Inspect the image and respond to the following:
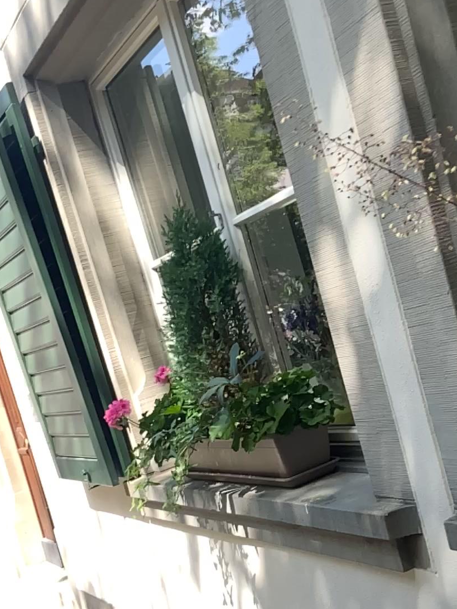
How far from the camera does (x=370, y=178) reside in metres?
1.50

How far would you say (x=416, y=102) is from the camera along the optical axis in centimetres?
159

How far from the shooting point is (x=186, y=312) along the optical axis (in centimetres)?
263

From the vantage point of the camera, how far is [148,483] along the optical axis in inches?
104

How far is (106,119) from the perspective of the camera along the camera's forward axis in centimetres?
335

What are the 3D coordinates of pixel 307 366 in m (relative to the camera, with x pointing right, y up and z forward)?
(0.24, -0.19, 2.70)

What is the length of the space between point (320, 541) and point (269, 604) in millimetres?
432

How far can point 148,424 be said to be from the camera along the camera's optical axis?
2.72 meters

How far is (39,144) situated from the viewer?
3380 mm

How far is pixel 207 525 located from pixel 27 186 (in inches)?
59.3

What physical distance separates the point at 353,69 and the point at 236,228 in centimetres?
117

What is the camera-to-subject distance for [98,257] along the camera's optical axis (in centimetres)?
334

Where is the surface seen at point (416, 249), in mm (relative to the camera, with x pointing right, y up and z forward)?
(344, 101, 1634)

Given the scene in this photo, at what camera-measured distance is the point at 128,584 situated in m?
3.82

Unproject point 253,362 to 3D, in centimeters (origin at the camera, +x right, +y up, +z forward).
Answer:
(7, -17, 268)

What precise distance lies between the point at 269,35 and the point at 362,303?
586 millimetres
